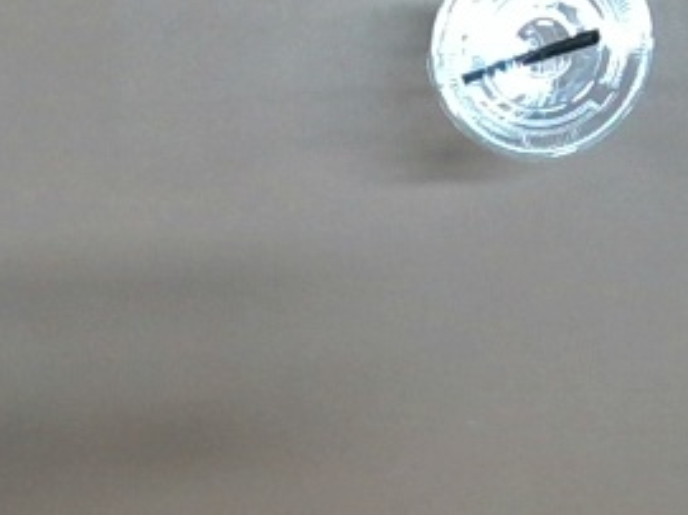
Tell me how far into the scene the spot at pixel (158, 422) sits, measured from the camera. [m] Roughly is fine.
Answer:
0.61 metres.
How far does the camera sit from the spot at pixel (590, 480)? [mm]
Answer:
620 millimetres.
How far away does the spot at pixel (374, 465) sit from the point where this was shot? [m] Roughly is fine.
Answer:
0.62 metres.
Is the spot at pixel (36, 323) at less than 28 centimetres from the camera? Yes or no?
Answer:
No.
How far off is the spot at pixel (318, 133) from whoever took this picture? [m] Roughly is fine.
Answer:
0.59 metres.
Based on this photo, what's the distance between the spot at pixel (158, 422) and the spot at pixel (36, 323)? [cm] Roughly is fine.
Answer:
10 centimetres.
